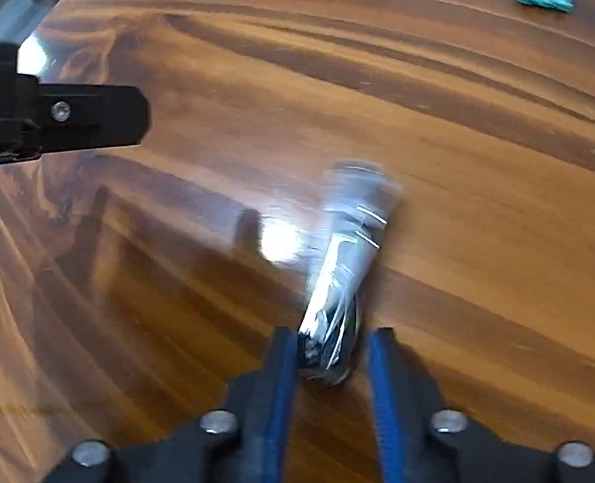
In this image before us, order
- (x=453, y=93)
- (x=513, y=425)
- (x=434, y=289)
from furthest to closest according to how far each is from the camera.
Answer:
(x=453, y=93)
(x=434, y=289)
(x=513, y=425)

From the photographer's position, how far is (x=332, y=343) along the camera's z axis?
0.410 ft

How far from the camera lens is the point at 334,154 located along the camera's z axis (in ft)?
0.507

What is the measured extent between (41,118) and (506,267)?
13.8cm

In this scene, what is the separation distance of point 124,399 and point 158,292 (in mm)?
44

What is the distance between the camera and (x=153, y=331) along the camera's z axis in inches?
5.96

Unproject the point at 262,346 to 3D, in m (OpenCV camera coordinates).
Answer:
(-0.012, 0.035, 0.138)

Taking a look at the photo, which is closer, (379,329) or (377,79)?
(379,329)

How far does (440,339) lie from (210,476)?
0.081 meters

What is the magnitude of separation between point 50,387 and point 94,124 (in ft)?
0.408

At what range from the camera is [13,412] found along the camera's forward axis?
0.526 ft

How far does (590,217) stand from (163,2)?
26.2 centimetres

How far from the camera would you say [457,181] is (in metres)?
0.137

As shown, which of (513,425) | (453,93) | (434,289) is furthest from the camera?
(453,93)

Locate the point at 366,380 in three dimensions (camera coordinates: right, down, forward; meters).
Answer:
(0.021, 0.043, 0.124)

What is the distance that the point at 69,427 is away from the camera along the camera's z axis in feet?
0.487

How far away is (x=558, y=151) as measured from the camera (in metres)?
0.129

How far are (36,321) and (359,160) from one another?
0.163 meters

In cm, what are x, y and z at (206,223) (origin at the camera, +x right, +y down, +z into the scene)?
(-3.5, -0.7, 16.0)

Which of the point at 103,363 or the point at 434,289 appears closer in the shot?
the point at 434,289

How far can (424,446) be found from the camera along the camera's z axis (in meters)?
0.074

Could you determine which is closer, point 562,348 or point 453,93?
point 562,348

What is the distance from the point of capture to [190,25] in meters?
0.212
